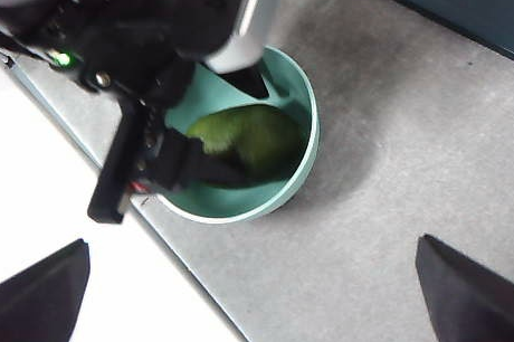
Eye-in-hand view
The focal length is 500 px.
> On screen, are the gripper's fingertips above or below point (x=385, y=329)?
above
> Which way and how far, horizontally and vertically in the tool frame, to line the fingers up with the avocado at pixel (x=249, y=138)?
left 0.3 cm and down 4.2 cm
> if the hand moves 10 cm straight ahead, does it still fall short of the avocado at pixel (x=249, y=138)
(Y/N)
Y
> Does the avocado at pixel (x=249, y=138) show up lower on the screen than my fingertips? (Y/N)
N
